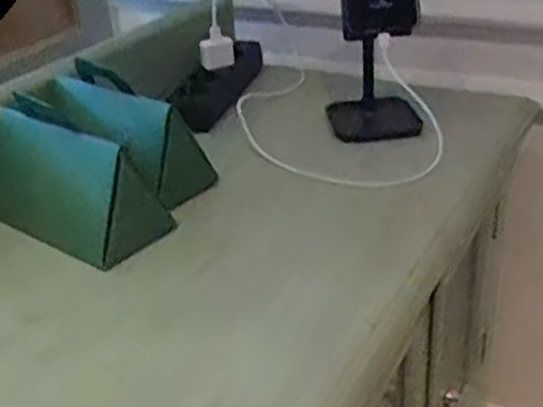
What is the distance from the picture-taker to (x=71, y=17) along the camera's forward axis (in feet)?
3.399

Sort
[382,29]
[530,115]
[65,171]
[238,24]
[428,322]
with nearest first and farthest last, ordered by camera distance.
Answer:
[65,171]
[428,322]
[382,29]
[530,115]
[238,24]

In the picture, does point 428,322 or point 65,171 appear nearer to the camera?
point 65,171

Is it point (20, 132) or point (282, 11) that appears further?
point (282, 11)

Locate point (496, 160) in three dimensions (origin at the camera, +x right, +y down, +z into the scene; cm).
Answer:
(32.0, -6.2, 105.7)

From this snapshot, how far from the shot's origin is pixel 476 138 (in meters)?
1.023

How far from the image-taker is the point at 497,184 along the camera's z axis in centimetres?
110.3

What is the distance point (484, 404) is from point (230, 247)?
722 mm

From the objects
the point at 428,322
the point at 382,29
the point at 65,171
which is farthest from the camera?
the point at 382,29

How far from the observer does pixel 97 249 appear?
2.012 feet

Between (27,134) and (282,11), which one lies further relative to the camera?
(282,11)

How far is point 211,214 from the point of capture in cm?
66.5

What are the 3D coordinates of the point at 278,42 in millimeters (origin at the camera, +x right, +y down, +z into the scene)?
(10, -216, 1004)

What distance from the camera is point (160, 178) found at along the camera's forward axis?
670mm

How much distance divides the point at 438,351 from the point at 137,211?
37.2 centimetres

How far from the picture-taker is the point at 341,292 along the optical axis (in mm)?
572

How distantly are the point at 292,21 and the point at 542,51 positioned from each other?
332mm

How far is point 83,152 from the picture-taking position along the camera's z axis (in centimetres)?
60.9

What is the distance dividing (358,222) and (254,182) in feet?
0.426

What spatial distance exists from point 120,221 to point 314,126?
0.302 metres

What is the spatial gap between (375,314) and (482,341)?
478 mm

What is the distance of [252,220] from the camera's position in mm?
658

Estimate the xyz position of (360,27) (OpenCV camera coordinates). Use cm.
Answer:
(9.0, -17.9, 75.7)
